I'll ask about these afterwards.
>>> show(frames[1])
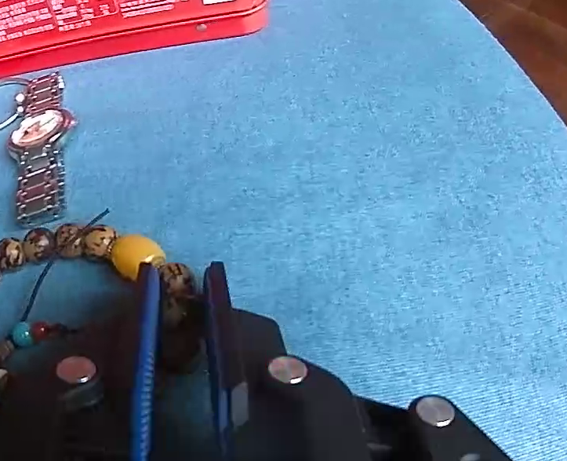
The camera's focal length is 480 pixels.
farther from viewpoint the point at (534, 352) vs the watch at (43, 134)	the watch at (43, 134)
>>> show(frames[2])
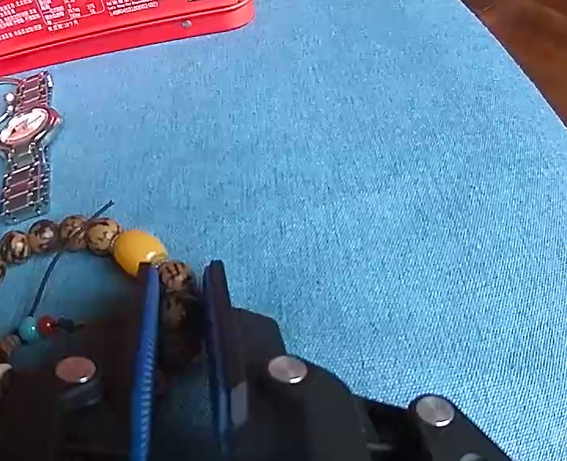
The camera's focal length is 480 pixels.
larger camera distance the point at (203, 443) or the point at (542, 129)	the point at (542, 129)
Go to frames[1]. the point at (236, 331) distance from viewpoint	0.09 m
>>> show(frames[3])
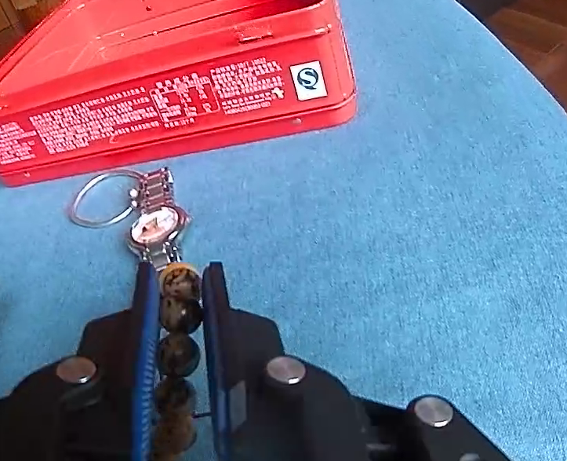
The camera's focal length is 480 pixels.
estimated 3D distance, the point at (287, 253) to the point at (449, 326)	0.07 m
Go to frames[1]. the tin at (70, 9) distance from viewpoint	0.20 m
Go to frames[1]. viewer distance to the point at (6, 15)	0.20 m
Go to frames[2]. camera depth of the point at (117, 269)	0.14 m
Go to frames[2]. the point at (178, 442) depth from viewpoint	0.11 m
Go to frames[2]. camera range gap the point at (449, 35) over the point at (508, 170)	0.05 m
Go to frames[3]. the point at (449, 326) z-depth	0.16 m
